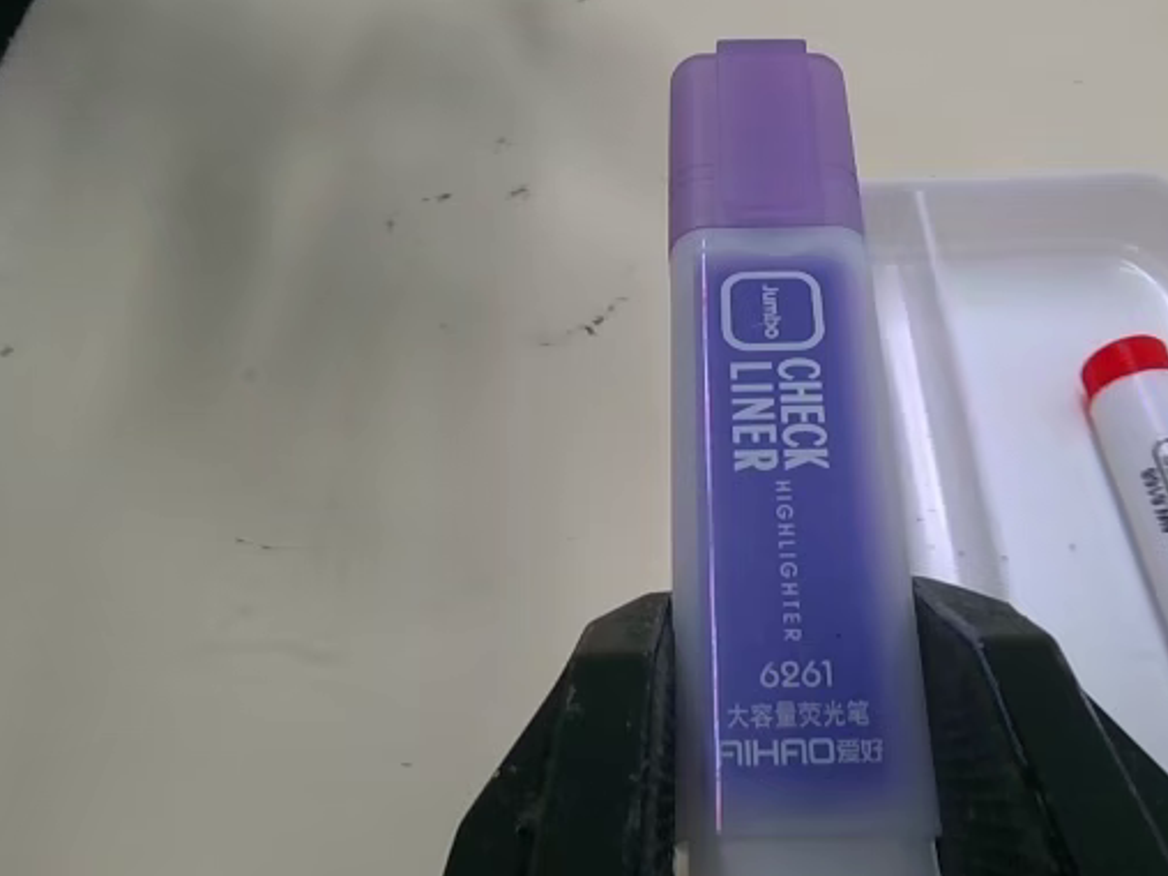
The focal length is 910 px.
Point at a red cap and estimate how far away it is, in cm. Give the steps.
Pixel: (1127, 367)
Edge pixels: (1081, 382), (1166, 346)
Apparent size = sqrt((1166 - 1081)**2 + (382 - 346)**2) = 92 px
Actual size ~ 1.5 cm
Depth = focal length * actual size / apparent size = 910 * 1.5 / 92 = 14.8 cm
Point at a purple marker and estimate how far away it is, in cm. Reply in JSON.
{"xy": [784, 499], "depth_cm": 9.2}
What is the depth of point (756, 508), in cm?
9.1
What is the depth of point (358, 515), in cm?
15.9
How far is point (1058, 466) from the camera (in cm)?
15.7
